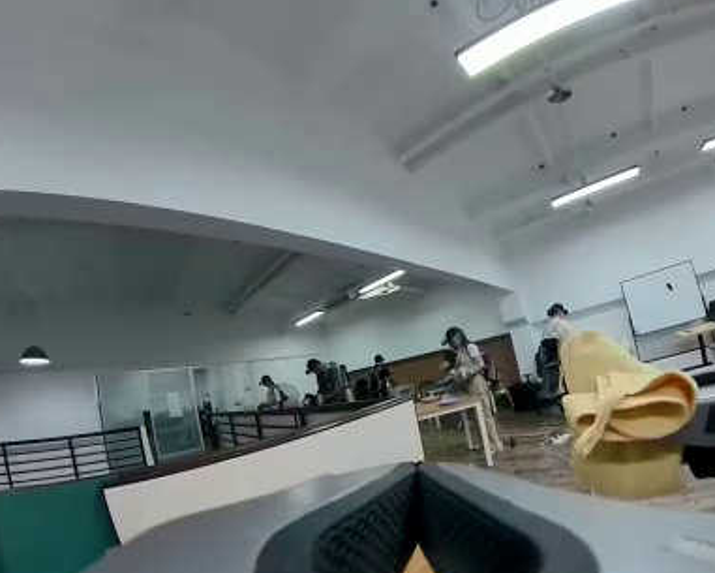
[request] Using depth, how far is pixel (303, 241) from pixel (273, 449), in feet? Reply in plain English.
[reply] Straight line: 4 ft.
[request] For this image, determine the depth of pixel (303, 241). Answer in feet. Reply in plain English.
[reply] Depth: 6 ft.
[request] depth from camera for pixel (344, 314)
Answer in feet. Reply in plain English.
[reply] The camera is 20 ft from pixel (344, 314).
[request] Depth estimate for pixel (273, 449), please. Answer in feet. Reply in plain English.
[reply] Around 4 ft.
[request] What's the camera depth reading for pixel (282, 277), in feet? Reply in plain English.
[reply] Approximately 16 ft.
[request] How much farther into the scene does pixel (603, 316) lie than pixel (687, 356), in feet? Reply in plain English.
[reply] 4 ft.
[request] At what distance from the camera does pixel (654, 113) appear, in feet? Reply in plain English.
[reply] 7 ft or so.
